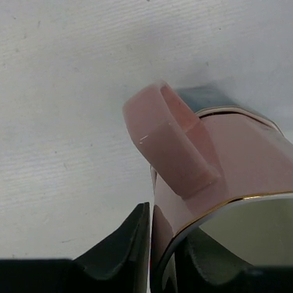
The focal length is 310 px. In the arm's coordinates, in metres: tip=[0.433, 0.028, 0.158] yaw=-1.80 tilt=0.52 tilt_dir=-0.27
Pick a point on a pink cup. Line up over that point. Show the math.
Pink cup: pixel (257, 171)
Spot straight below the gripper: (159, 197)
Error right in the picture: about 0.034 m
Error up in the picture: about 0.027 m
Picture right, in the arm's axes = (cos(yaw), sin(yaw)) = (cos(-1.80), sin(-1.80)) = (-0.227, -0.974)
Picture up, in the arm's axes = (-sin(yaw), cos(yaw)) = (0.974, -0.227)
Move = error right * picture right + error up * picture up = 0.034 * (-0.227, -0.974) + 0.027 * (0.974, -0.227) = (0.019, -0.039) m
Target = tip + move = (0.433, 0.028) + (0.019, -0.039) = (0.452, -0.011) m
Length of the move = sqrt(0.019^2 + (-0.039)^2) = 0.043 m
Already lined up (within 0.02 m)? 0.043 >= 0.02, so no
